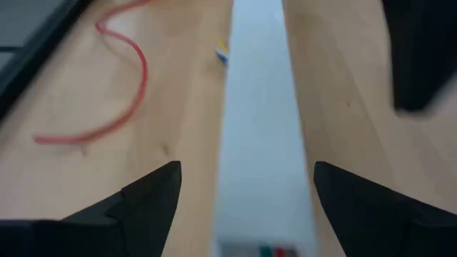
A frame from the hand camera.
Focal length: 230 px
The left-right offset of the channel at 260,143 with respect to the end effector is 0.4 inches right.
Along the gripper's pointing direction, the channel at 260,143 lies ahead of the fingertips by 1.6 inches.
